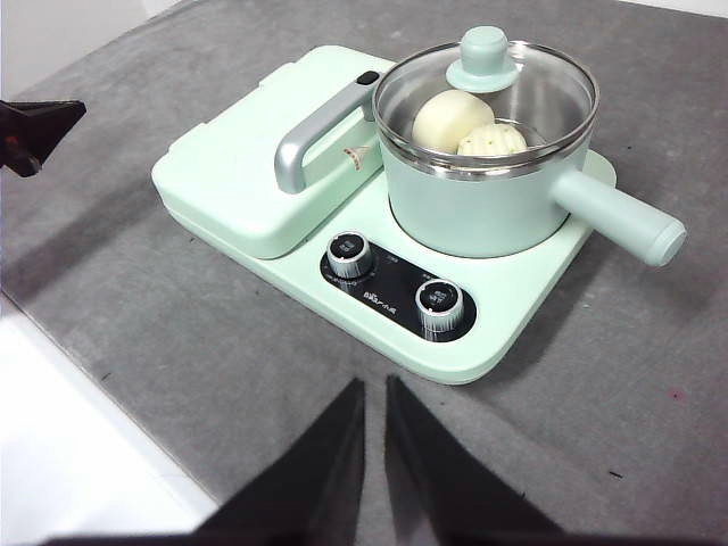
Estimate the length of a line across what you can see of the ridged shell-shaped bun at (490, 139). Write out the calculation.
Actual size ~ 4.4 cm
Endpoints: (462, 139), (523, 139)
Size in the image = 523 - 462 = 61 px
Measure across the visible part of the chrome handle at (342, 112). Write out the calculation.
Actual size ~ 13.4 cm
Endpoints: (276, 179), (383, 72)
Size in the image = sqrt((383 - 276)**2 + (179 - 72)**2) = 151 px
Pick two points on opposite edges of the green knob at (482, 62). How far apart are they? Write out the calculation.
Actual size ~ 4.2 cm
Endpoints: (482, 26), (482, 92)
Size in the image = 92 - 26 = 66 px
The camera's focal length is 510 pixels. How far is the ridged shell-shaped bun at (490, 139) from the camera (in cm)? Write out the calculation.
Depth = focal length * actual size / size in the image = 510 * 4.4 / 61 = 36.8 cm
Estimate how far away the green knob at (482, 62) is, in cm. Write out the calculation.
Depth = focal length * actual size / size in the image = 510 * 4.2 / 66 = 32.5 cm
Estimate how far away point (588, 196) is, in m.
0.338
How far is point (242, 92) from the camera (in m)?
0.687
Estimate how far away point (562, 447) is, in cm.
35.1
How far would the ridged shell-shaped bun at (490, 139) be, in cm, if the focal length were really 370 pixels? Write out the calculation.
Depth = focal length * actual size / size in the image = 370 * 4.4 / 61 = 26.7 cm
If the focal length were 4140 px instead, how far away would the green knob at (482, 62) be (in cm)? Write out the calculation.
Depth = focal length * actual size / size in the image = 4140 * 4.2 / 66 = 263.5 cm
